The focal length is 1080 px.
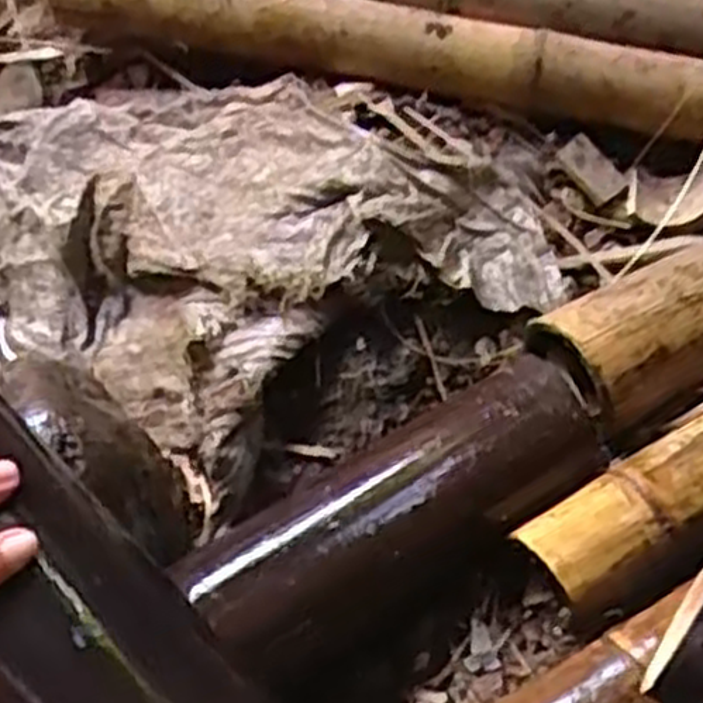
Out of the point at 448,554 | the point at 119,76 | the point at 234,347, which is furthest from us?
the point at 119,76

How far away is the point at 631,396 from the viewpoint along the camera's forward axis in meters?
0.600

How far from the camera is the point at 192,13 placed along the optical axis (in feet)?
2.558

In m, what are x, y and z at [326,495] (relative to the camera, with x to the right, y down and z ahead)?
(-0.013, 0.074, 0.555)

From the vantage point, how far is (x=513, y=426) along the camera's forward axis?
574 mm

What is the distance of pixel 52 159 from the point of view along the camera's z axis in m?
0.759

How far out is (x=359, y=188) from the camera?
643 mm

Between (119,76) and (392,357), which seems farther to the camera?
(119,76)

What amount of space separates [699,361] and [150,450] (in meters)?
0.322

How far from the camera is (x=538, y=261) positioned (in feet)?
2.235

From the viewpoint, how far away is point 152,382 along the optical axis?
674 millimetres

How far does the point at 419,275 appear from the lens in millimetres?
648

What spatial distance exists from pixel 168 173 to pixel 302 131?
0.306ft

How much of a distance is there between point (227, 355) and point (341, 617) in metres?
0.174

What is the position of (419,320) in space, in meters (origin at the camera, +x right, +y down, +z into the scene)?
(0.041, -0.019, 0.651)

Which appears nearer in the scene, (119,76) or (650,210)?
(650,210)

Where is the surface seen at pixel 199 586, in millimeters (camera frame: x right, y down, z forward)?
(-74, 115, 529)

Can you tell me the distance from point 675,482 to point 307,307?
0.229 meters

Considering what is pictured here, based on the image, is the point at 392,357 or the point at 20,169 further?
the point at 20,169

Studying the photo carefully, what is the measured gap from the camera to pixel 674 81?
2.362 ft

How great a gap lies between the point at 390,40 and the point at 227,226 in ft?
0.626

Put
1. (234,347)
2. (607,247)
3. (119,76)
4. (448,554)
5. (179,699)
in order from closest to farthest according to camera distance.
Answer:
(179,699) → (448,554) → (234,347) → (607,247) → (119,76)

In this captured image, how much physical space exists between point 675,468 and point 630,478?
0.024 metres
